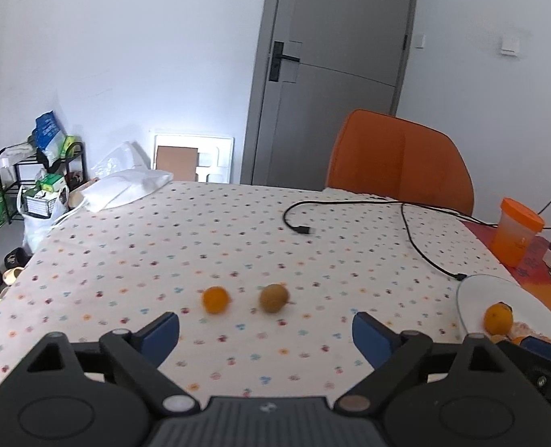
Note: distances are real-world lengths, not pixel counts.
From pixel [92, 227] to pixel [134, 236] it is 6.9 centimetres.
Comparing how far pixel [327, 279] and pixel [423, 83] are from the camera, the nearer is pixel [327, 279].
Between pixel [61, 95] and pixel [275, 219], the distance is 178.7 centimetres.
